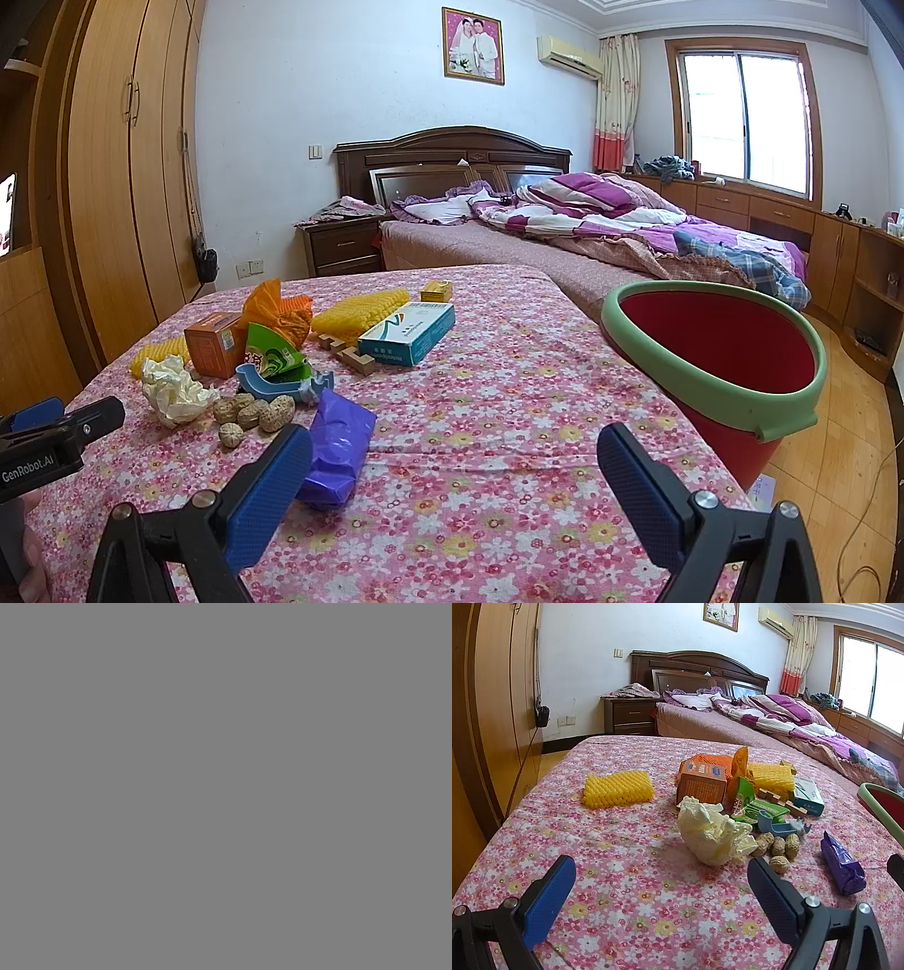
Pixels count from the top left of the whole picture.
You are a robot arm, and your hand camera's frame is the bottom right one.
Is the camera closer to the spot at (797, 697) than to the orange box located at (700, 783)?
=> no
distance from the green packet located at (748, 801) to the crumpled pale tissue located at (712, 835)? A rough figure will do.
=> approx. 12 cm
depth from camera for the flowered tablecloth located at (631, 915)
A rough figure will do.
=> approx. 12 cm
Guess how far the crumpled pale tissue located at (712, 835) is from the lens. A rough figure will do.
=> approx. 15 cm
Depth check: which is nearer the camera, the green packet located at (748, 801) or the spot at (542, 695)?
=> the green packet located at (748, 801)
